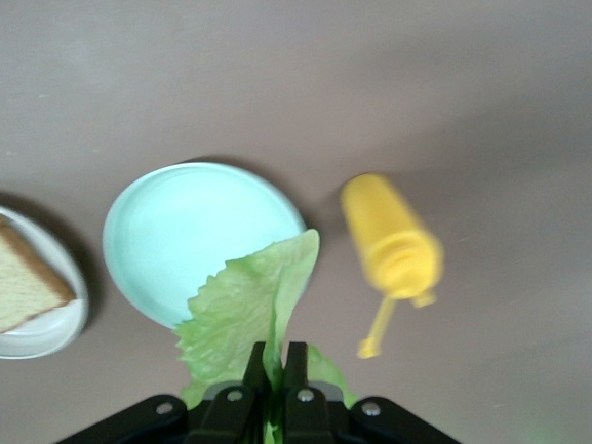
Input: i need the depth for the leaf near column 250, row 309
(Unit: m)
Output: 0.167m
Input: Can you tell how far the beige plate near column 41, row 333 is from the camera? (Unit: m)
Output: 0.461m
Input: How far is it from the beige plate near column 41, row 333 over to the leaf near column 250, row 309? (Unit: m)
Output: 0.412m
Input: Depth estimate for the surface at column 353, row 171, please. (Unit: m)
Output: 0.379m
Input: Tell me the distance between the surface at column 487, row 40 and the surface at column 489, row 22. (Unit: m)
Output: 0.014m
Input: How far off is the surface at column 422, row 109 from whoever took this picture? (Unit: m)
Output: 0.350m
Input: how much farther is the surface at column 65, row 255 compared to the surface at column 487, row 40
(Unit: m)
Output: 0.084m
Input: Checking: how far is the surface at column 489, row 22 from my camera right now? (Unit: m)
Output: 0.319m
